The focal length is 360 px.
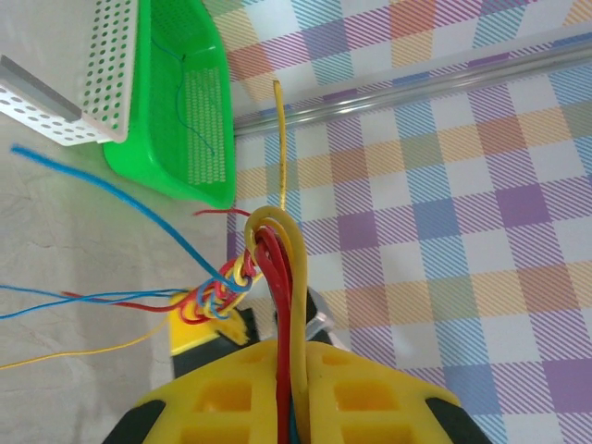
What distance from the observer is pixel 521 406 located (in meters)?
0.665

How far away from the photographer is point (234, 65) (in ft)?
2.658

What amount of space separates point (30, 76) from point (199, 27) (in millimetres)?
445

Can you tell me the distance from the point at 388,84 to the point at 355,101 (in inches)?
3.54

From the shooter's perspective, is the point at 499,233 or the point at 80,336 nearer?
the point at 80,336

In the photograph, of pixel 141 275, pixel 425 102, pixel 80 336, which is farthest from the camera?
pixel 425 102

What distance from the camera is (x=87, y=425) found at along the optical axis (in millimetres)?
406

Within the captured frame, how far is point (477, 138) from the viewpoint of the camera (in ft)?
2.769

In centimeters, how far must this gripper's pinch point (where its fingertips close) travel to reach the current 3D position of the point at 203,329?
16.6

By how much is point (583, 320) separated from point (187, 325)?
76.6 cm

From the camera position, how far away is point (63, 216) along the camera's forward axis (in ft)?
1.367

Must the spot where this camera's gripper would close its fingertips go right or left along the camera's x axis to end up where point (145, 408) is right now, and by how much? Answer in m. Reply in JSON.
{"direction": "left", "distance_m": 0.025}

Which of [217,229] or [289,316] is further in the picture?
[217,229]

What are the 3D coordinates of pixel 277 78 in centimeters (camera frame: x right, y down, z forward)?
(-3.3, -34.4, 85.9)

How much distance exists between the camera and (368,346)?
771 millimetres

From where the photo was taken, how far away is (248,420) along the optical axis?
0.058 metres

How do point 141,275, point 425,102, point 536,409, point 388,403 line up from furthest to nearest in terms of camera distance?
1. point 425,102
2. point 536,409
3. point 141,275
4. point 388,403

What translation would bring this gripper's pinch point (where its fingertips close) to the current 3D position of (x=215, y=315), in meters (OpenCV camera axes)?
(-0.053, 0.029, 0.159)

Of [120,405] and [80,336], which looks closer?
[80,336]

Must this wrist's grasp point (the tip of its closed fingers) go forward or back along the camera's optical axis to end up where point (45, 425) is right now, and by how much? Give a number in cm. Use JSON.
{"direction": "forward", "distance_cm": 26.8}

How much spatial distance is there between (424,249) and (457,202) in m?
0.132

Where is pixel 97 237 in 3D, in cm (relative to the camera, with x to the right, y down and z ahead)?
(-24.8, 1.8, 46.4)

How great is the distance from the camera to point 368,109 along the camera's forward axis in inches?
36.91

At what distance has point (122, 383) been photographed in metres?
0.466

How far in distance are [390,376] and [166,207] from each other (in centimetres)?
60.4

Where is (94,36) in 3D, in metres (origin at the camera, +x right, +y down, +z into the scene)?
(-0.261, -0.249, 0.479)

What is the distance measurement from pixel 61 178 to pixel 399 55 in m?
0.727
